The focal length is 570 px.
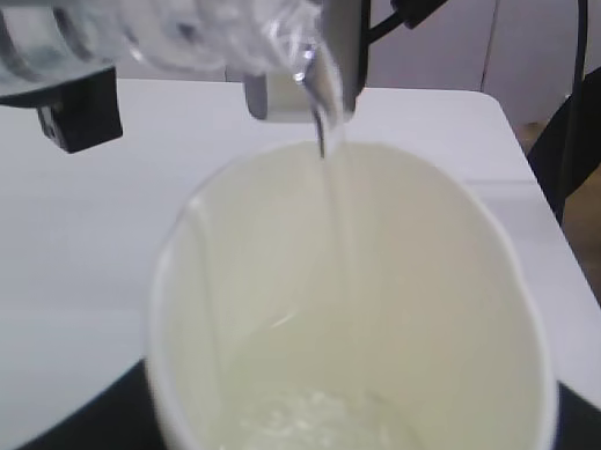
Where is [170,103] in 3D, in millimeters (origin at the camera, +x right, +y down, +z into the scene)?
(-119, -112, 527)

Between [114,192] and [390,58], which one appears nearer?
[114,192]

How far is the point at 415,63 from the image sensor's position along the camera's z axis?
165.6cm

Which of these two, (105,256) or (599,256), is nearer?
(105,256)

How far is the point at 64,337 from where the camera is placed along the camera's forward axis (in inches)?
11.63

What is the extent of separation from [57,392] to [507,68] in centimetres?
165.1

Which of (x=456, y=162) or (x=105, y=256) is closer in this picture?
(x=105, y=256)

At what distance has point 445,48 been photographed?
1625 millimetres

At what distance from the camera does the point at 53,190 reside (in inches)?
16.00

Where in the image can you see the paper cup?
(440, 293)

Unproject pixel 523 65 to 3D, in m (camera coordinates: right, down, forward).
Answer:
(0.657, -0.470, 1.643)

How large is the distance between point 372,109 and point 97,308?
0.995ft

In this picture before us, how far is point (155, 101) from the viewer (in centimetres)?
53.0

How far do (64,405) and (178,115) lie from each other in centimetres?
30.2

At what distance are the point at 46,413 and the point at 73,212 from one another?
0.160 meters

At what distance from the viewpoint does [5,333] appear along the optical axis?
0.979ft

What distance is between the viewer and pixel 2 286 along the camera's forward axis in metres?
0.327

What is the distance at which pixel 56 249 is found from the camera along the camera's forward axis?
1.156ft
